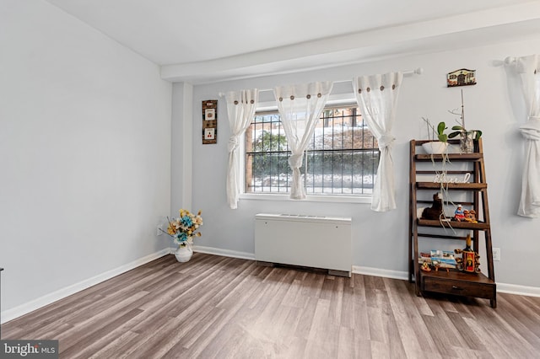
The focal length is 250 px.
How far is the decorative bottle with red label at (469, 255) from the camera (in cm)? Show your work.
Edge pixels: (469, 233), (469, 272)
True size ≈ 37.2 cm
Size in the image = 272 - 233 = 39 px
Depth = focal length * true size / size in the image = 250 * 37.2 / 39 = 238.5 cm
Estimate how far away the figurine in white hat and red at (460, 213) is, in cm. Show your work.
Edge pixels: (459, 204), (459, 221)
True size ≈ 16.2 cm
Size in the image = 221 - 204 = 17 px
Depth = focal length * true size / size in the image = 250 * 16.2 / 17 = 238.2 cm
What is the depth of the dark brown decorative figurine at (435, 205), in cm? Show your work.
Edge pixels: (439, 192), (425, 219)
True size ≈ 30.3 cm
Size in the image = sqrt((439 - 425)^2 + (219 - 192)^2) = 30 px
Depth = focal length * true size / size in the image = 250 * 30.3 / 30 = 252.5 cm
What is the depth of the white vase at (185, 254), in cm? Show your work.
Edge pixels: (174, 253), (193, 253)
True size ≈ 24.7 cm
Size in the image = 193 - 174 = 19 px
Depth = focal length * true size / size in the image = 250 * 24.7 / 19 = 325.0 cm
